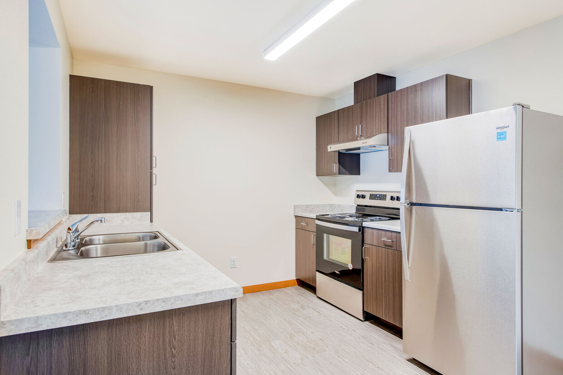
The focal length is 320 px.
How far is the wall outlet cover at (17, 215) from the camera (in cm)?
107.8
